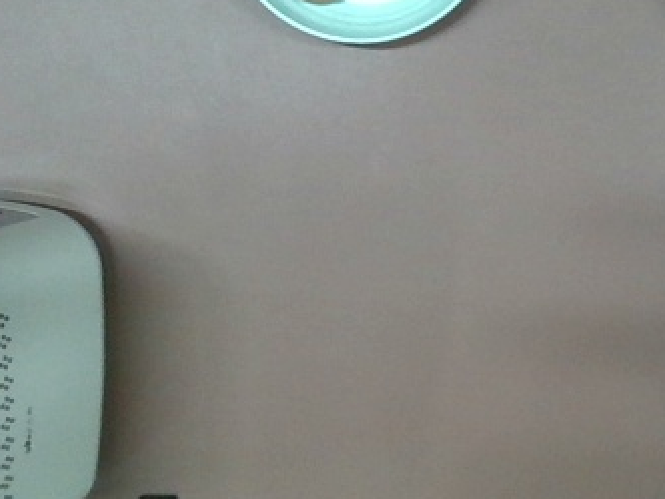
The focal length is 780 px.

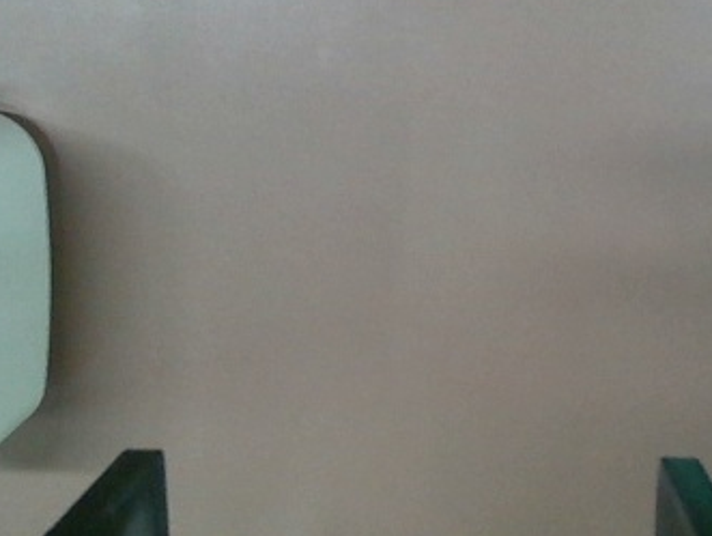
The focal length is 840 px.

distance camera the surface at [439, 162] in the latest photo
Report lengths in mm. 623 mm from the camera.
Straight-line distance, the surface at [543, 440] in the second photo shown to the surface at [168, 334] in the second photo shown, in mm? The distance is about 309 mm.
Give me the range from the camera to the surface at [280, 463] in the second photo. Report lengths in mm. Estimated at 707 mm.
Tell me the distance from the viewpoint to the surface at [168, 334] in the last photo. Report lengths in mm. The surface at [168, 334] in the last photo sits about 688 mm away.
